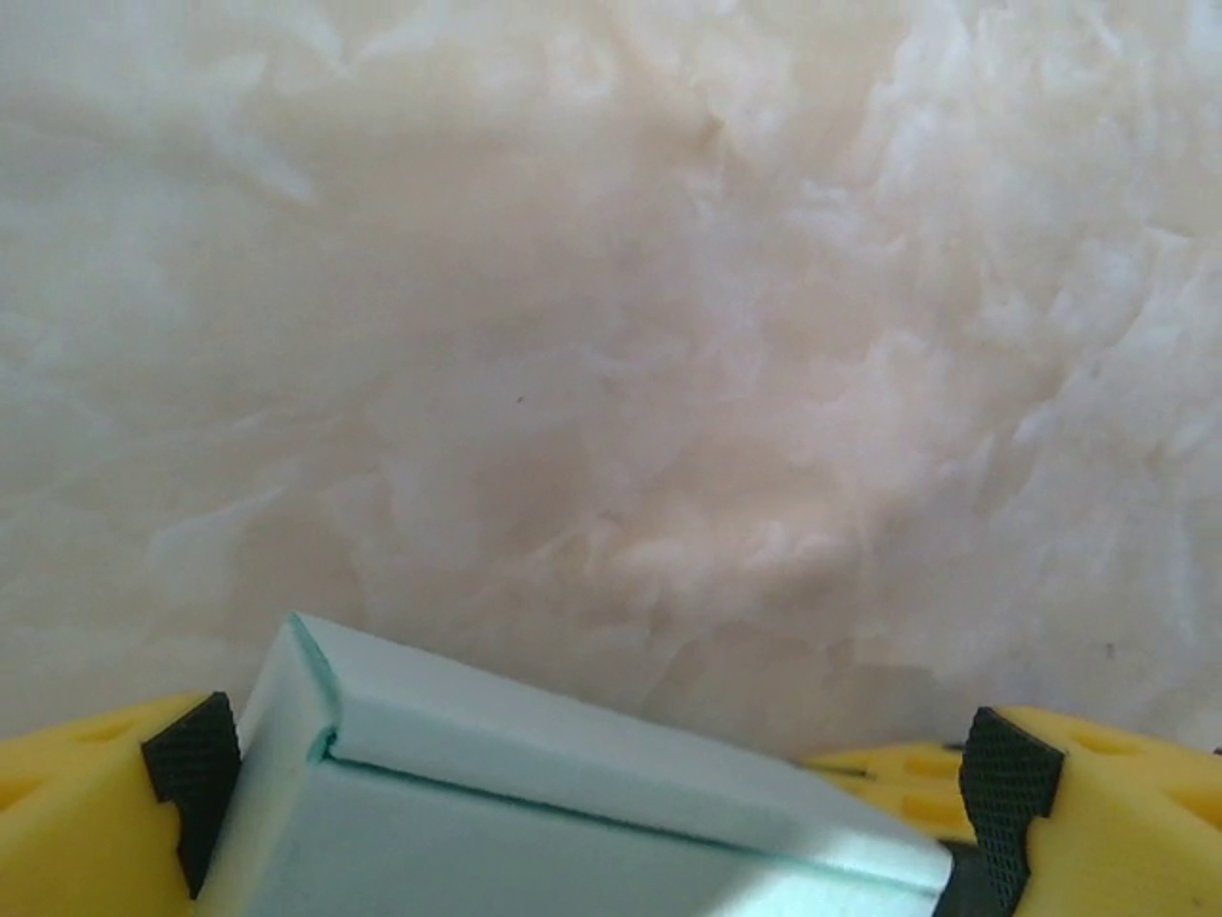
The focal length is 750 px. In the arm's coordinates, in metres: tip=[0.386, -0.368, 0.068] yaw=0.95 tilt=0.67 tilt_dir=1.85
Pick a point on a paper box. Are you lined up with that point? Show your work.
Paper box: pixel (413, 782)
Spot straight below the gripper: (604, 739)
Gap right in the picture ≈ -0.027 m
Gap up in the picture ≈ 0.002 m
Picture right, in the arm's axes = (cos(yaw), sin(yaw)) = (cos(0.95), sin(0.95)) = (0.582, 0.813)
Picture up, in the arm's axes = (-sin(yaw), cos(yaw)) = (-0.813, 0.582)
Move = gap right × picture right + gap up × picture up = -0.027 × (0.582, 0.813) + 0.002 × (-0.813, 0.582) = (-0.017, -0.021) m
New position = tip + move = (0.386, -0.368) + (-0.017, -0.021) = (0.369, -0.389) m
Distance to move = √((-0.017)² + (-0.021)²) = 0.027 m
Lined up (within 0.02 m)? 0.027 ≥ 0.02, so no
